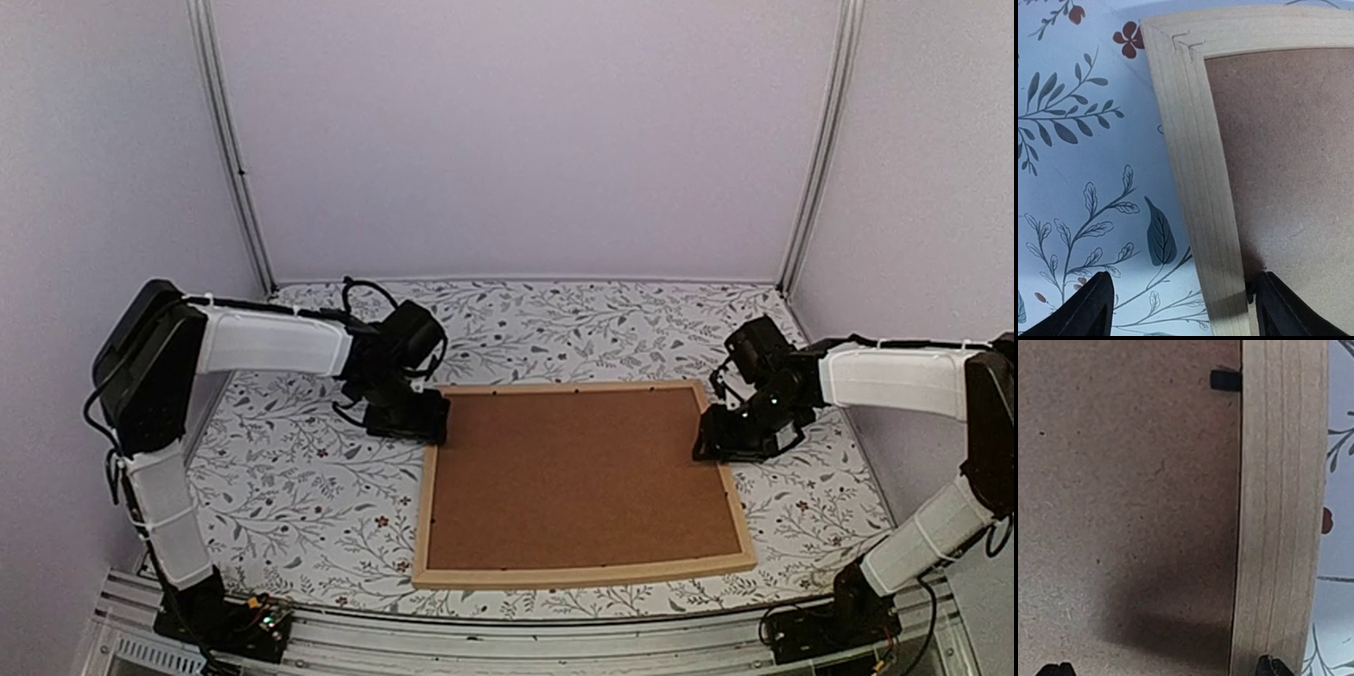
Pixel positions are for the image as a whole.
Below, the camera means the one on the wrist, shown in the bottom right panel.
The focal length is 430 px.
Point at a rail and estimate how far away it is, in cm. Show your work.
Location: (1274, 415)
Opposite edges: (1241, 464), (1323, 467)
Size in pixels = √((1323 - 1241)² + (467 - 464)²) = 82 px
Real size ≈ 1.8 cm
Distance from the camera = focal length × real size / size in pixels = 430 × 1.8 / 82 = 9.4 cm
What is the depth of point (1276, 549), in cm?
9.1
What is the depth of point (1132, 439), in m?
0.10
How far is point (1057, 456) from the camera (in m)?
0.10
